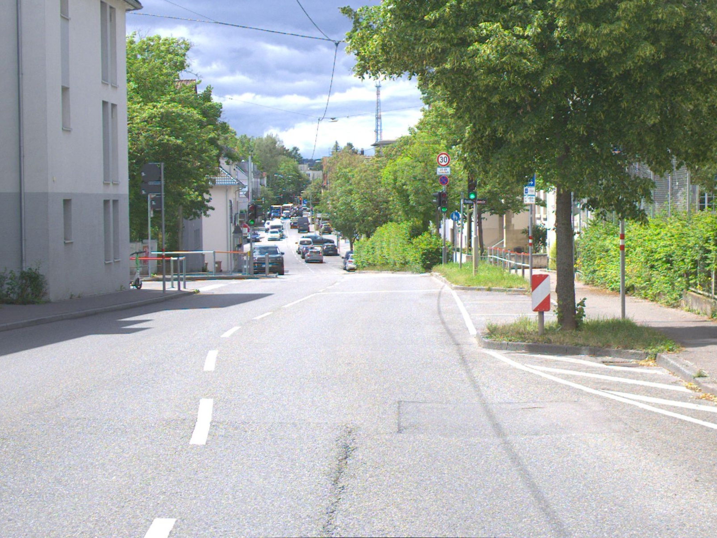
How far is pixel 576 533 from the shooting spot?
26.6 ft

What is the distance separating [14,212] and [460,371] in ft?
73.6

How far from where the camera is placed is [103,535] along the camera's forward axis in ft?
26.2

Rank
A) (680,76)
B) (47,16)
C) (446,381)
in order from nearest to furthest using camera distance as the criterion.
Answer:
1. (446,381)
2. (680,76)
3. (47,16)

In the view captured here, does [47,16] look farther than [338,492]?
Yes

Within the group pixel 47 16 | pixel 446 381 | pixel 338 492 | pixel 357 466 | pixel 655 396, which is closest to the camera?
pixel 338 492

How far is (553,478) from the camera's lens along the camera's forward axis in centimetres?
1000

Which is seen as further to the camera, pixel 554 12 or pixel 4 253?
pixel 4 253

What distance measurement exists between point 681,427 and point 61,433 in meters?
4.92

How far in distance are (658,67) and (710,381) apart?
6.01 m

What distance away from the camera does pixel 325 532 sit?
818 cm

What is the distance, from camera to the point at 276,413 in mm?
13335

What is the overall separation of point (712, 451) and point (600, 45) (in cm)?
930

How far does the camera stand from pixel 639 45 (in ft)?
63.7

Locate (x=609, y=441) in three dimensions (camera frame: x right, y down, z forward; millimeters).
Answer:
(1927, 1312, 11762)

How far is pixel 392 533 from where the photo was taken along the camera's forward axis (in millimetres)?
8150

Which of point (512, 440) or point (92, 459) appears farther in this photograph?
point (512, 440)

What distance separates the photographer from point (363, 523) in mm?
8318

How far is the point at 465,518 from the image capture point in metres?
8.67

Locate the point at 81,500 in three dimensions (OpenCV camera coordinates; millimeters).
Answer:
(-1609, 1335, 8933)

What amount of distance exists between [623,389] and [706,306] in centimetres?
1199

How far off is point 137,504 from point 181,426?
142 inches

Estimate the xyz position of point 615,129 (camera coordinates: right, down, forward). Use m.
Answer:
(3.59, -1.93, 21.43)
